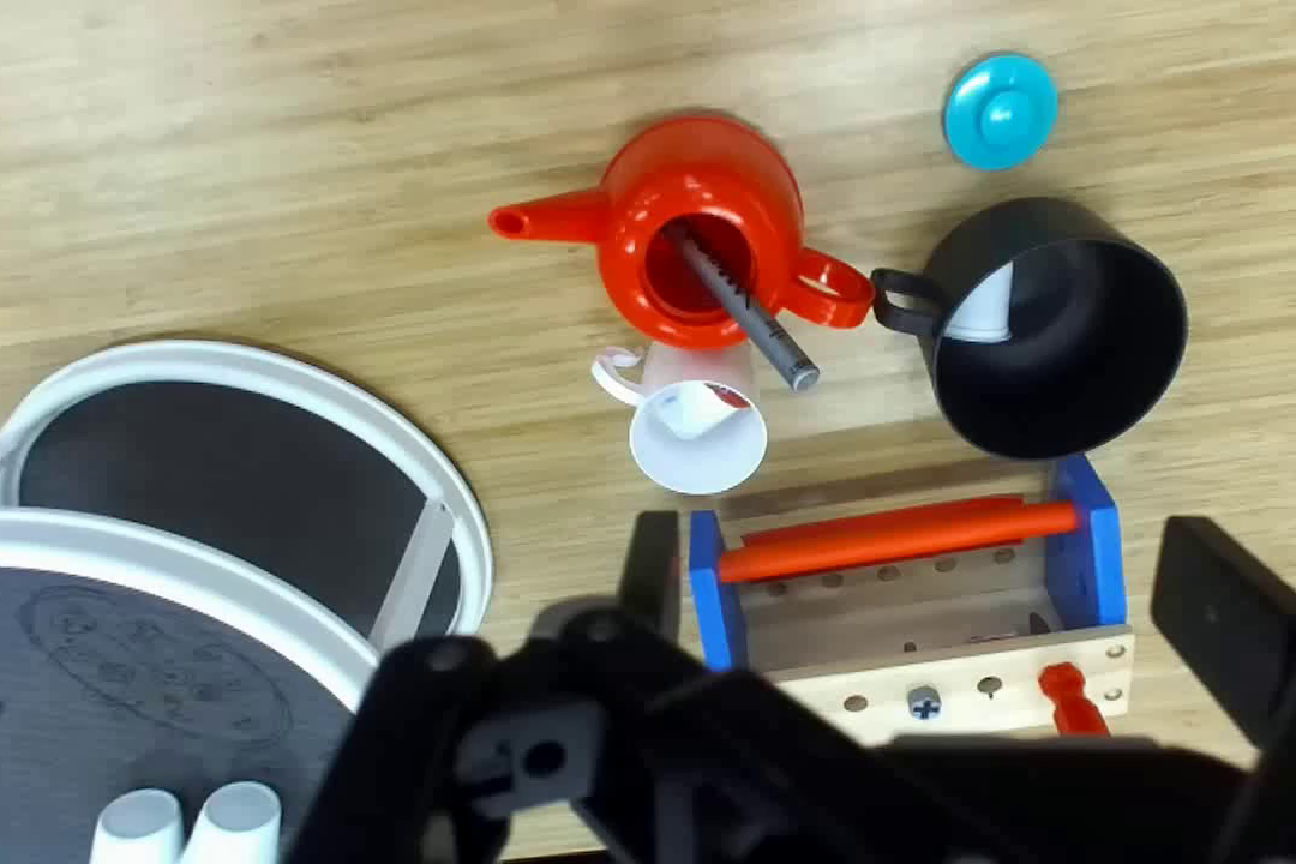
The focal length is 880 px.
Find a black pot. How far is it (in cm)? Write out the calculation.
Pixel: (1044, 391)
Opposite edges: (978, 214), (1105, 441)
Span in the image = √((1105 - 978)² + (441 - 214)²) = 260 px
Physical span ≈ 14.1 cm
Distance from the camera = focal length · physical span / span in the image = 880 · 14.1 / 260 = 47.7 cm
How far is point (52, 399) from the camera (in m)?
0.51
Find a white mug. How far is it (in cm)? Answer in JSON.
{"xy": [697, 433], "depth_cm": 50.3}
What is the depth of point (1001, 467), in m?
0.59
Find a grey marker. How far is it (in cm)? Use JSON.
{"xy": [767, 334], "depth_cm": 39.5}
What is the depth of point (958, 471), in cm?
59.2
